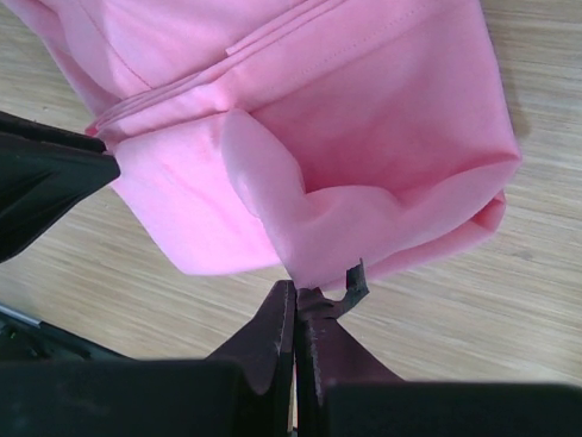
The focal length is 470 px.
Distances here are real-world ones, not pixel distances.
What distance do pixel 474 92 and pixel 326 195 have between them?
72 mm

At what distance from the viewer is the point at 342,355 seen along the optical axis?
0.09 meters

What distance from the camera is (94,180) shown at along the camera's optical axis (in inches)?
9.94

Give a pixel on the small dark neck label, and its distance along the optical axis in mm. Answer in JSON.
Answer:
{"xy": [352, 286], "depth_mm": 149}

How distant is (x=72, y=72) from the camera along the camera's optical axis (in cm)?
27.0

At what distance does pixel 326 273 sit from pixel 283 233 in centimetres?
2.2

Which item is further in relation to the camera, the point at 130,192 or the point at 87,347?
the point at 87,347

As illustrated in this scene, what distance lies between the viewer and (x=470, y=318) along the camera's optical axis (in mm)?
262

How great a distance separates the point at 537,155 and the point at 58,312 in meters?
0.47

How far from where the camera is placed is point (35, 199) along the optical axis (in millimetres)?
233

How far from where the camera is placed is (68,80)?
0.28 meters

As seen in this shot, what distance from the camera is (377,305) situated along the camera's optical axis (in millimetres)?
287

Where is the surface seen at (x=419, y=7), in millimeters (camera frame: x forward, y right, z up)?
(178, 49, 80)

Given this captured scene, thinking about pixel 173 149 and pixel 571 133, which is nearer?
pixel 571 133

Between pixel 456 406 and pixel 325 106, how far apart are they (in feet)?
0.62

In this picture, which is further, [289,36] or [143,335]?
[143,335]

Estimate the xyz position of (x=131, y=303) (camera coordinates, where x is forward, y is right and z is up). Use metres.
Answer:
(0.413, -0.141, -0.075)

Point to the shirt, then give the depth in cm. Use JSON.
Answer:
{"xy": [317, 174], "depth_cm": 23.1}

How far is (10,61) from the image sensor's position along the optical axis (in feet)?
1.02
